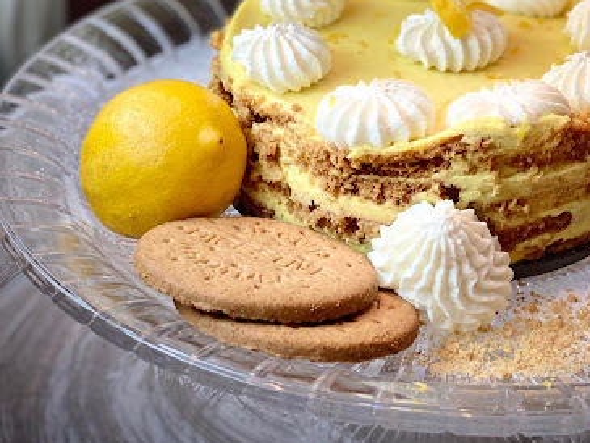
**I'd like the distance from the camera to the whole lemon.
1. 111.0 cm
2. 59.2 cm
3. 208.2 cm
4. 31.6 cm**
2

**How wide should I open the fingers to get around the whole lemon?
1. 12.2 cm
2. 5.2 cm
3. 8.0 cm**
2

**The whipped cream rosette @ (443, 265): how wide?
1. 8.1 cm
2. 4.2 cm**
2

